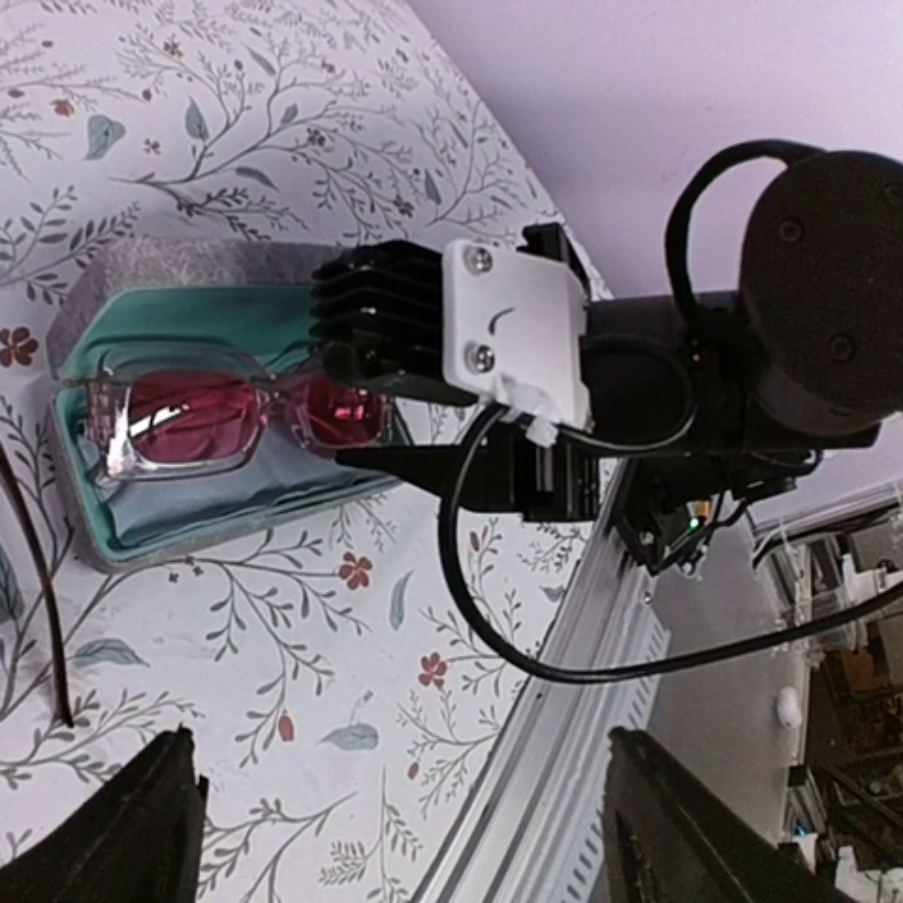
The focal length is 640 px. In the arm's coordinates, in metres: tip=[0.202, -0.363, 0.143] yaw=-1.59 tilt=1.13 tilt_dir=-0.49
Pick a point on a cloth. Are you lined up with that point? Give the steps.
Cloth: at (2, 136)
Spot straight below the gripper: (115, 742)
Offset right in the image ≈ -0.108 m
Offset up in the image ≈ 0.220 m
Image right, in the arm's axes = (cos(yaw), sin(yaw)) = (cos(-1.59), sin(-1.59)) = (-0.019, -1.000)
Image up, in the arm's axes = (-sin(yaw), cos(yaw)) = (1.000, -0.019)
Move = offset right × image right + offset up × image up = -0.108 × (-0.019, -1.000) + 0.220 × (1.000, -0.019) = (0.222, 0.104) m
New position = tip + move = (0.202, -0.363) + (0.222, 0.104) = (0.424, -0.259) m
Distance to move = √(0.222² + 0.104²) = 0.245 m
Lined up (within 0.02 m)? 0.245 ≥ 0.02, so no
